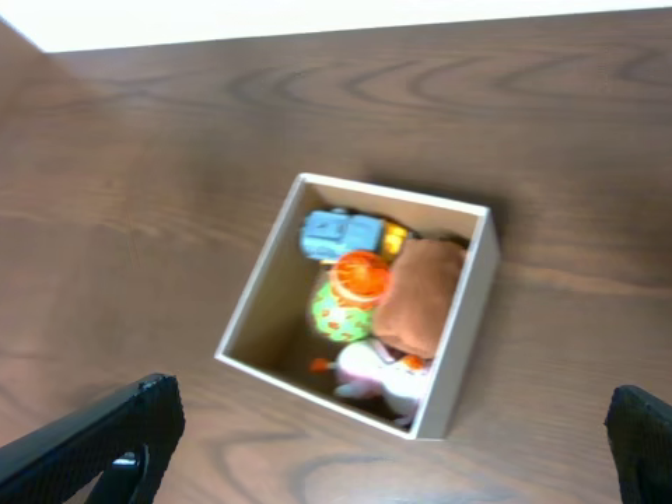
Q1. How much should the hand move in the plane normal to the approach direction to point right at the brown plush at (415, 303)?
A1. right by 1.8 centimeters, then down by 12.1 centimeters

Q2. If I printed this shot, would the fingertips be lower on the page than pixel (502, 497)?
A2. no

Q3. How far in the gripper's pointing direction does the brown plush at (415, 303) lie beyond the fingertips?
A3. approximately 24.6 centimeters

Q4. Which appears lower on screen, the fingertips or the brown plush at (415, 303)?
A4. the fingertips

